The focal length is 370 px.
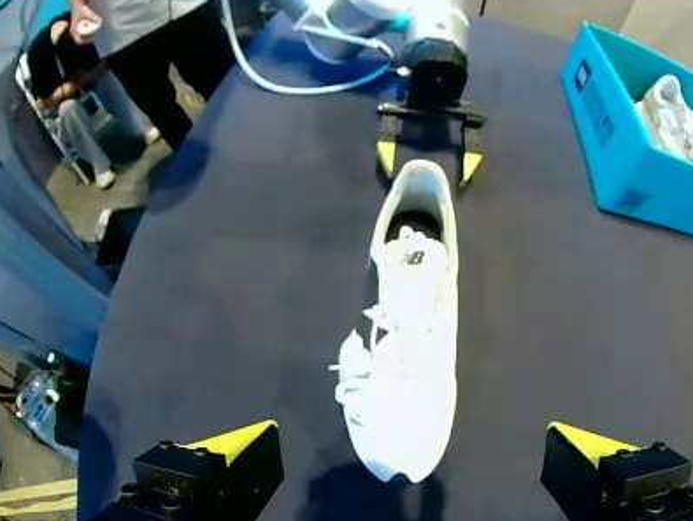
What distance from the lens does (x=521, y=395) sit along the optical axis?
0.33m

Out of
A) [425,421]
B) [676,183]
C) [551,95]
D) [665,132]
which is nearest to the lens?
[425,421]

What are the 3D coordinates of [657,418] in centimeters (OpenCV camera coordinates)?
(36.0, 18.3, 29.1)

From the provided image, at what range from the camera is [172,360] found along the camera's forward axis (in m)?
0.38

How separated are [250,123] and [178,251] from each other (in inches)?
9.24

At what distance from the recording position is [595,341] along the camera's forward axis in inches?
13.69

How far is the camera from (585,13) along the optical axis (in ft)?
3.93

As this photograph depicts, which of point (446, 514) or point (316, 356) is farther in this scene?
point (316, 356)

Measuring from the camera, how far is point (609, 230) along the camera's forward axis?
417 millimetres

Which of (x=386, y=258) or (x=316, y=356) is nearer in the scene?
(x=386, y=258)

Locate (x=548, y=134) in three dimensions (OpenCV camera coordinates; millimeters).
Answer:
(314, -214, 509)

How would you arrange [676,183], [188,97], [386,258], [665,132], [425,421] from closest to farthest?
[425,421] → [386,258] → [676,183] → [665,132] → [188,97]

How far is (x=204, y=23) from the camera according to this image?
0.87m

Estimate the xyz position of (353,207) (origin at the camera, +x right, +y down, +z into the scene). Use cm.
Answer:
(0.8, -6.5, 45.3)

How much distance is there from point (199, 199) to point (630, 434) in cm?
61.9

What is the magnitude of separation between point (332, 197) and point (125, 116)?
5.621 ft

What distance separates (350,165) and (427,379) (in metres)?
0.31

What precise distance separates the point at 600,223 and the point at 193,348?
1.787 ft

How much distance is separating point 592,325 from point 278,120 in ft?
1.73

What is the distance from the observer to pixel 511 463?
0.30 m

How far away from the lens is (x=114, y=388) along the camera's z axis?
14.31 inches

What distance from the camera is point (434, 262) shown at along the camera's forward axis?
0.976ft
